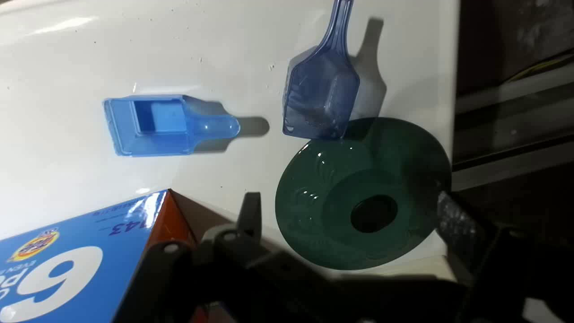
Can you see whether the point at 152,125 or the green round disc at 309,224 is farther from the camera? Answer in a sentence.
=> Measured from the camera, the farther of the point at 152,125 and the green round disc at 309,224 is the green round disc.
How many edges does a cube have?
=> A cube has 12 edges.
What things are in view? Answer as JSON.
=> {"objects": ["bright blue scoop", "translucent blue scoop", "dark green round object", "blue and orange box", "black gripper", "white surface"]}
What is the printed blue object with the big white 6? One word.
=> Box
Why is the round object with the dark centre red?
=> It isn't red; it's dark green.
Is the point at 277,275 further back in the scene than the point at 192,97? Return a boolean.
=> False
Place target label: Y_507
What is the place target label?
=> The place target label is Y_507.
